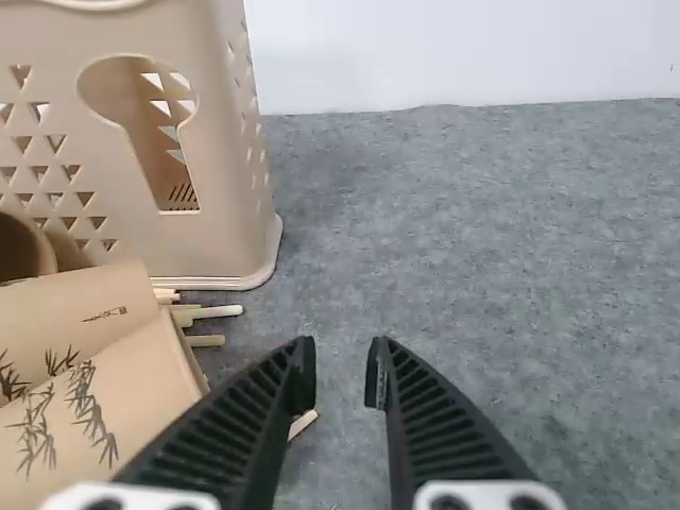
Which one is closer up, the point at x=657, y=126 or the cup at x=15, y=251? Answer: The cup at x=15, y=251
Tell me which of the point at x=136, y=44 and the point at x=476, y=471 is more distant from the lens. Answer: The point at x=136, y=44
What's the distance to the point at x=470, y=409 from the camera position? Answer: ~96 mm
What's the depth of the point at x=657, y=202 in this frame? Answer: ~329 mm
